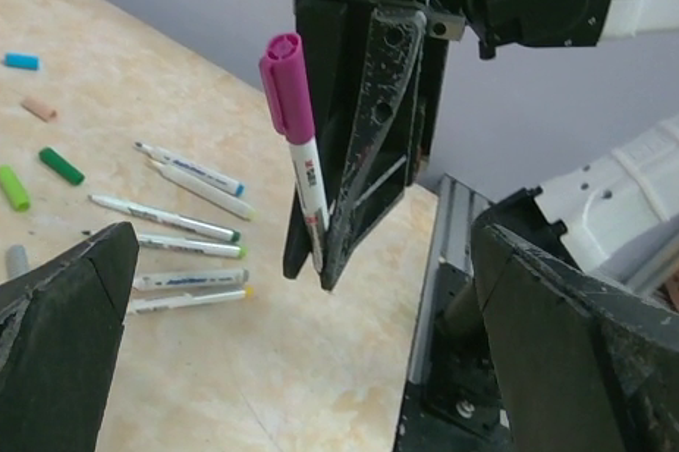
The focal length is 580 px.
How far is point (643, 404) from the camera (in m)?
0.07
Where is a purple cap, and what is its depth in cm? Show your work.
Pixel: (283, 69)
Endpoints: (266, 93), (307, 86)
Size in the image = √((307 - 266)² + (93 - 86)²) = 42 px
True size ≈ 1.3 cm
Depth = focal length × true size / size in the image = 580 × 1.3 / 42 = 18.0 cm
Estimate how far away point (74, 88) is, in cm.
58.0
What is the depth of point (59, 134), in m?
0.52
